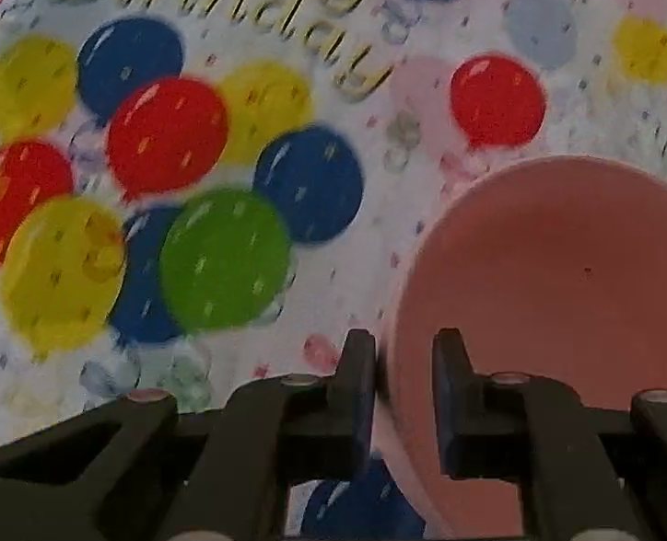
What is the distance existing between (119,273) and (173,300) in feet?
0.070

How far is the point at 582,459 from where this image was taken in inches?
3.08

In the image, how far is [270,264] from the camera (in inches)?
9.49

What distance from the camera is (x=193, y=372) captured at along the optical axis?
0.225m

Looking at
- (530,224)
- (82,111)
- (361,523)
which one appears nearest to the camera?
(530,224)

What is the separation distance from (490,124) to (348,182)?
6.8cm

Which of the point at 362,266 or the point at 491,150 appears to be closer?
the point at 362,266

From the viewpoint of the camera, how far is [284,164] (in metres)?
0.254

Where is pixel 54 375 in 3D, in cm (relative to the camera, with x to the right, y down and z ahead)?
(-9.3, 3.7, 21.6)

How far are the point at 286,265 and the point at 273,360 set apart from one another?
0.034 m

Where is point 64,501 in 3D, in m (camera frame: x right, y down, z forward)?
(-0.030, 0.026, 0.069)

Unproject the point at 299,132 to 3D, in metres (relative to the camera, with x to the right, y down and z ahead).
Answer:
(-0.013, -0.053, 0.259)

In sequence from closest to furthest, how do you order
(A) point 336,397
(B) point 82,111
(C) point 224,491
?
(C) point 224,491, (A) point 336,397, (B) point 82,111

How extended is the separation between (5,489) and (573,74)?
0.959ft

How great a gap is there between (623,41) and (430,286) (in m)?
0.210

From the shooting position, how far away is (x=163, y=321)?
228 mm

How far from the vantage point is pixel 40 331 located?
22.0 centimetres

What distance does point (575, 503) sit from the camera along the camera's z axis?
0.068 m

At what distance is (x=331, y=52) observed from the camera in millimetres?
273

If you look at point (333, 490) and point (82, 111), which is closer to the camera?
point (333, 490)

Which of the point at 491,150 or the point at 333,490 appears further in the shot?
the point at 491,150

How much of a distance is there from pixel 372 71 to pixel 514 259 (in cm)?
12.2

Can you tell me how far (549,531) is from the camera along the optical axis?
0.064 meters
